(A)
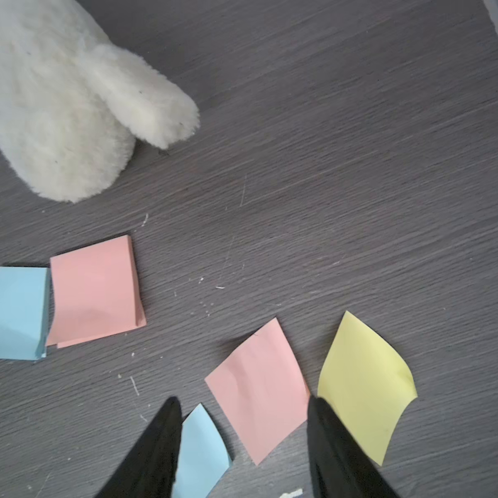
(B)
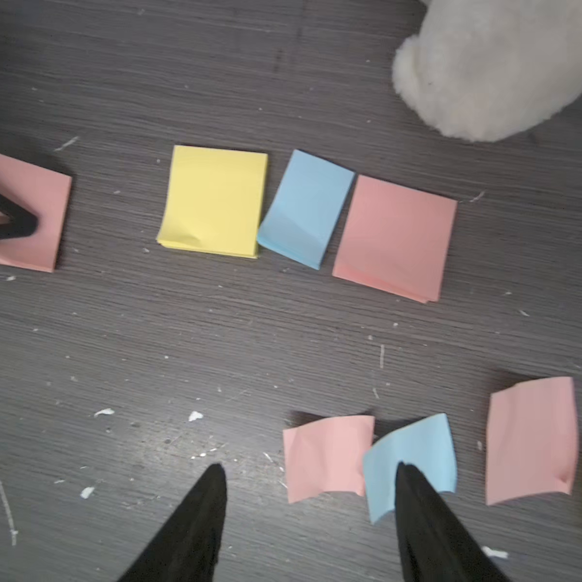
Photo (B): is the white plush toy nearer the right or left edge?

right

